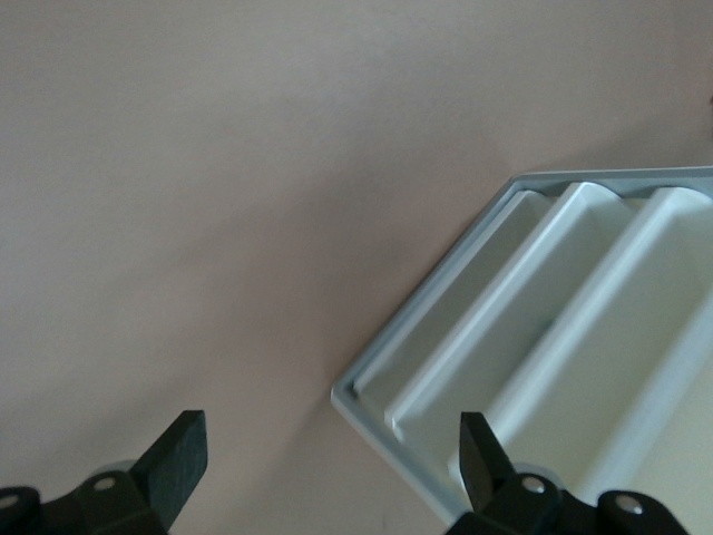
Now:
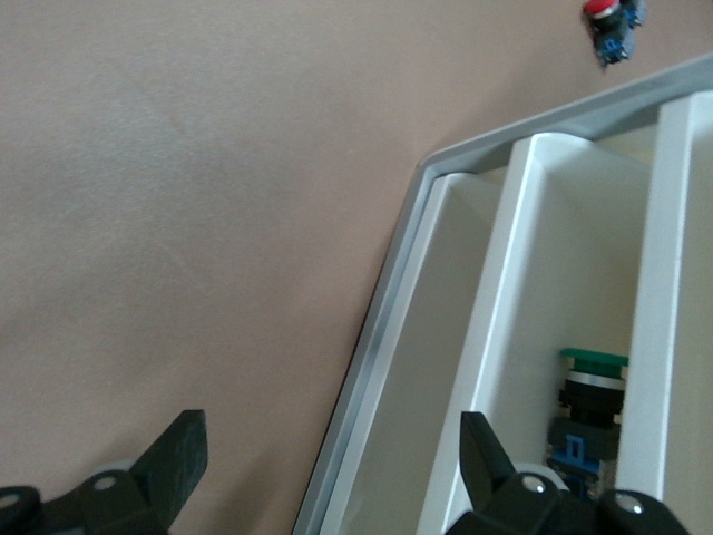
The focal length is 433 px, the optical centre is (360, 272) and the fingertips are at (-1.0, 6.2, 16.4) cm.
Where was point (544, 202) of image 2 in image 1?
[576, 226]
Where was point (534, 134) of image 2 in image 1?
[584, 181]
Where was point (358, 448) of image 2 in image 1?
[405, 331]
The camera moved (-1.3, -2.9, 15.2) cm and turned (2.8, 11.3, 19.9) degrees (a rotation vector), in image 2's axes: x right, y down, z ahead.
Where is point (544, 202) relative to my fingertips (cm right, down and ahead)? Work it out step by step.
Match in image 1: (576, 226)
Lens distortion: small
With the camera's turn undone = (576, 226) rotated by (-2.8, -11.3, -19.9) degrees = (456, 198)
Disparity in x = 456 - 544 = -88 px
Pixels from centre = 456 - 360 = 96 px
Depth = (focal length · move right - pixels from centre · move ahead) / disparity = (433 · (-1.3) - 96 · 15.2) / (-88) = (-562.9 - 1459.2) / (-88) = -2022.1 / (-88) = 23.0 cm
Right of the camera = (x - centre x) · depth / focal length = (544 - 360) · 23.0 / 433 = 9.8 cm
Down from the camera = (y - centre y) · depth / focal length = (202 - 272) · 23.0 / 433 = -3.7 cm
From the fingertips = (right, down, depth) - fingertips = (9.8, -3.7, 23.0) - (-1.0, 6.2, 16.4) = (10.8, -9.9, 6.6) cm
Would closing now pinch that exact spot? no
